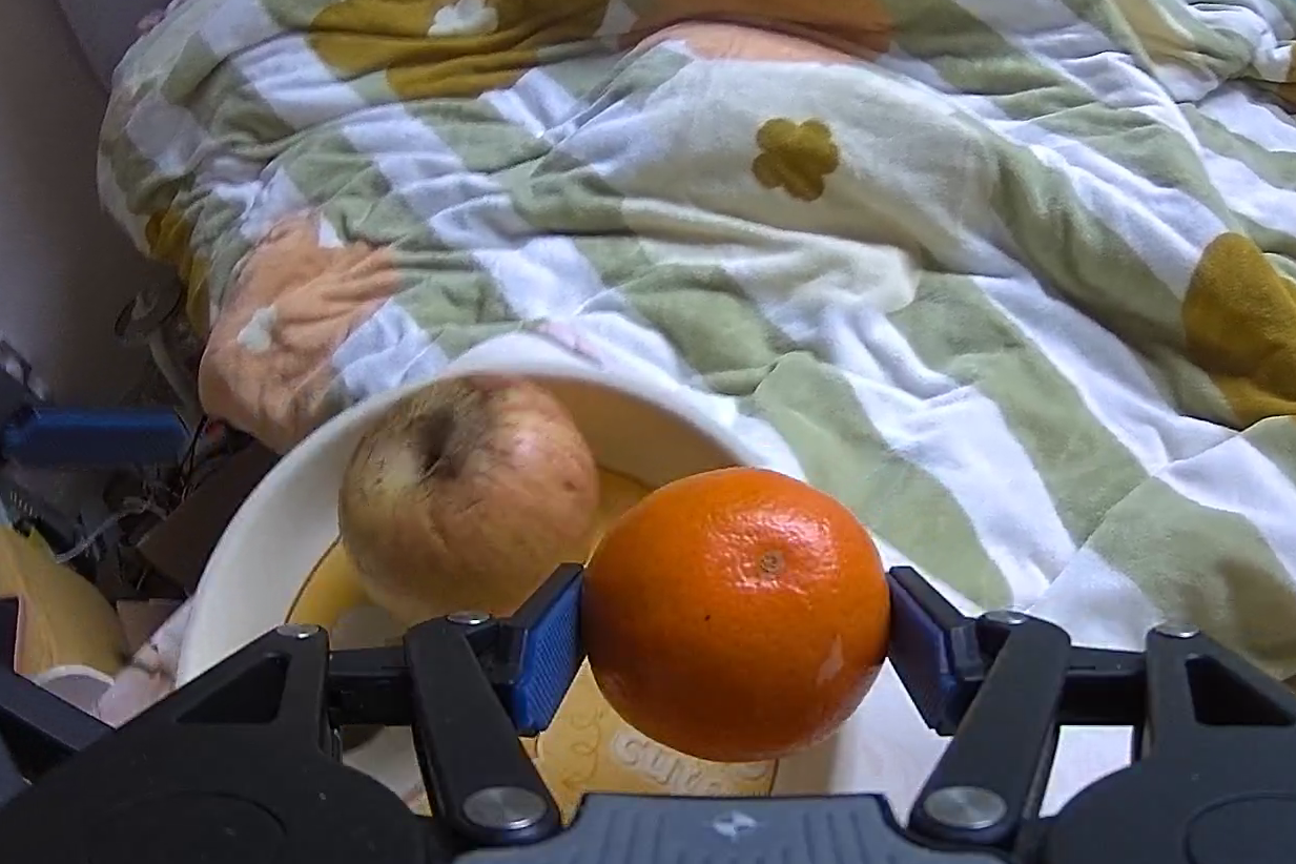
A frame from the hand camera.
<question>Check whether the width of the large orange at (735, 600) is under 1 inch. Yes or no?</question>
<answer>no</answer>
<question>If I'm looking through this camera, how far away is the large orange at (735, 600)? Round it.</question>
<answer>11 centimetres</answer>
